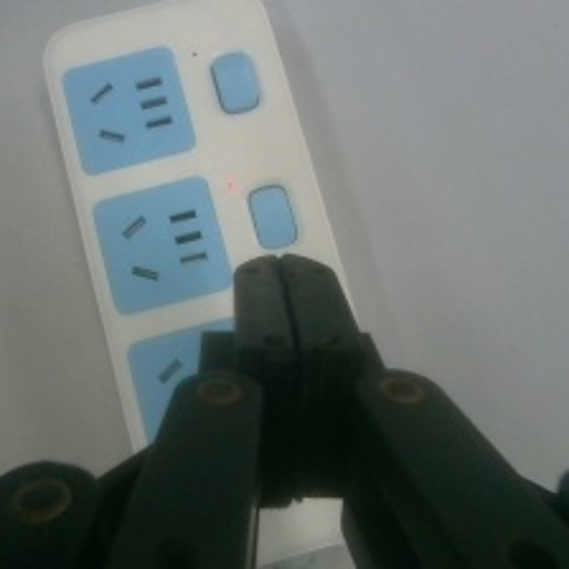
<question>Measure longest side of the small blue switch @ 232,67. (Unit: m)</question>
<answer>0.018 metres</answer>
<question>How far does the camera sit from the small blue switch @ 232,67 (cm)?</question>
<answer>16.5 centimetres</answer>
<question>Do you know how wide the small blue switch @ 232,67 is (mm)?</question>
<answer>12 millimetres</answer>
